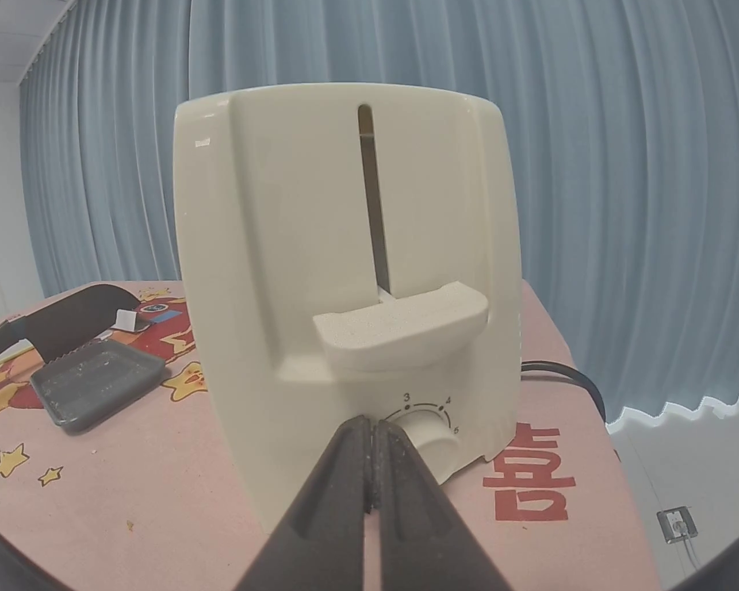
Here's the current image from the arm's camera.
Question: In terms of distance to the camera, which is greater: the point at (x=440, y=414) or the point at (x=356, y=432)? Reply in plain English.
Answer: Of the point at (x=440, y=414) and the point at (x=356, y=432), the more remote from the camera is the point at (x=440, y=414).

Question: Depth reading at the point at (x=188, y=142)? Reply in plain English.
Answer: By my estimate, the point at (x=188, y=142) is 2.6 inches from the camera.

Question: From the camera, how far is the point at (x=329, y=268)? Reply in plain English.
Answer: The camera's distance to the point at (x=329, y=268) comes out to 3.3 inches.

Question: What's the z-distance of the point at (x=162, y=319) from the camera? Reply in plain English.
Answer: Along the camera's viewing axis, the point at (x=162, y=319) is 14.7 inches out.

Question: How far apart are the point at (x=279, y=347) and the point at (x=356, y=432) in real space, point to point? Reply in plain English.
Answer: Between the point at (x=279, y=347) and the point at (x=356, y=432), the distance is 1.3 inches.

Question: What is the distance between the camera and the point at (x=156, y=152)? Reply in plain English.
Answer: The image puts the point at (x=156, y=152) at a depth of 44.1 inches.

Question: distance between the point at (x=156, y=152) and the point at (x=329, y=268)? Reply in plain English.
Answer: The distance of the point at (x=156, y=152) from the point at (x=329, y=268) is about 61.8 inches.

Question: Find the distance between the point at (x=188, y=142) and the point at (x=440, y=414). Reply in plain English.
Answer: The point at (x=188, y=142) and the point at (x=440, y=414) sit about 4.7 inches from each other.

